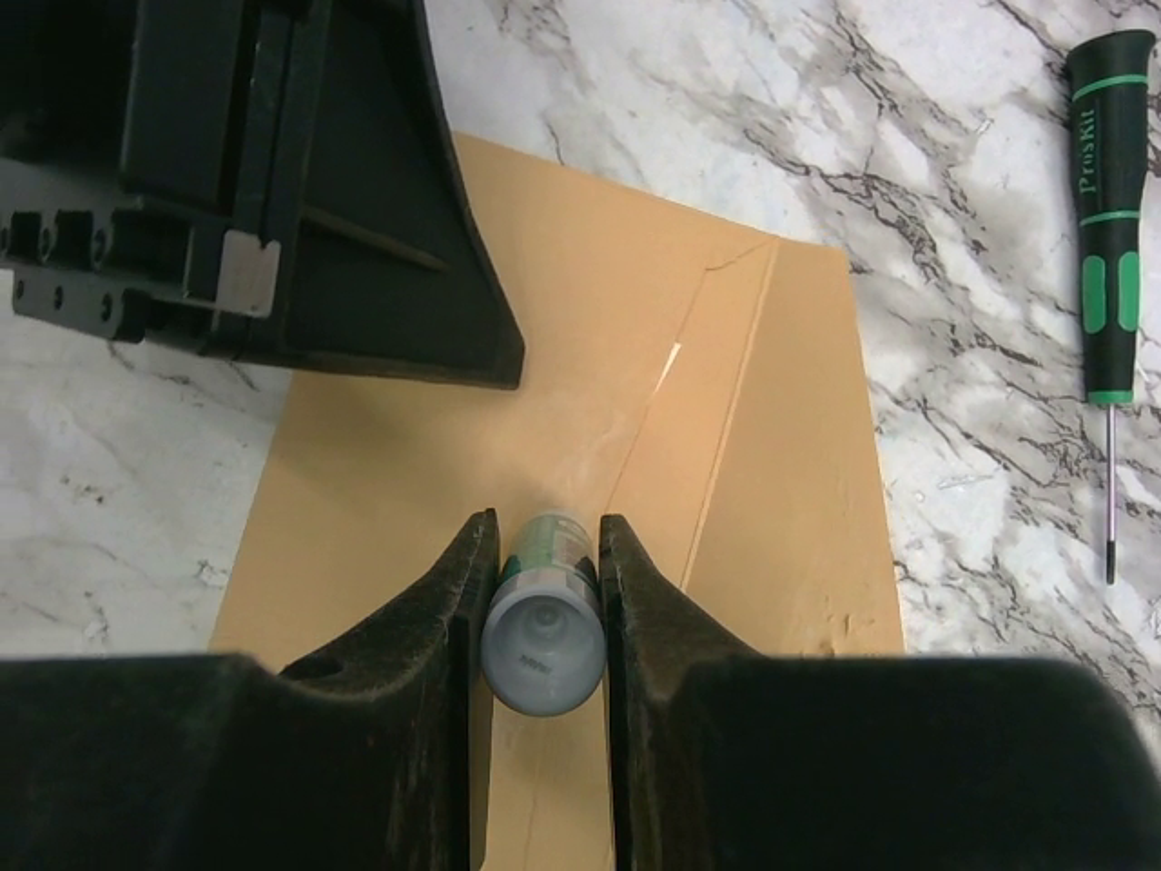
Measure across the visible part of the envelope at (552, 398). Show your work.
Physical size ≈ 15.1 cm
Endpoints: (287, 404), (865, 391)
Size in pixels = √((865 − 287)² + (404 − 391)²) = 578 px
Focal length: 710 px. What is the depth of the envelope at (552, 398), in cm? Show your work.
Depth = focal length × physical size / size in pixels = 710 × 15.1 / 578 = 18.5 cm
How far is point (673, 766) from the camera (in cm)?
5.0
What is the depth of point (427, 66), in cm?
12.5
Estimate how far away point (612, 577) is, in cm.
11.1
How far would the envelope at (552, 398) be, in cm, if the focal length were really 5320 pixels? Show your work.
Depth = focal length × physical size / size in pixels = 5320 × 15.1 / 578 = 139.0 cm
